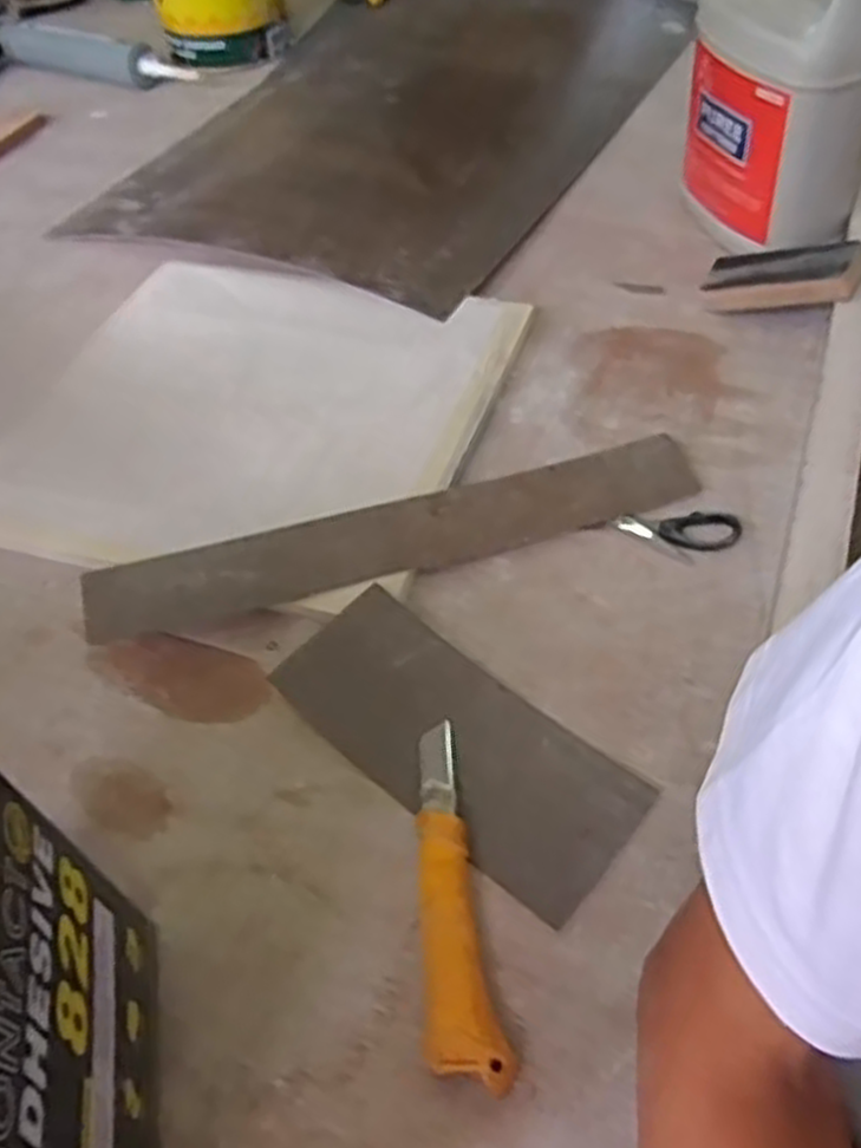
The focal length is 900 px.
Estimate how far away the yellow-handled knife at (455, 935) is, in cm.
45.5
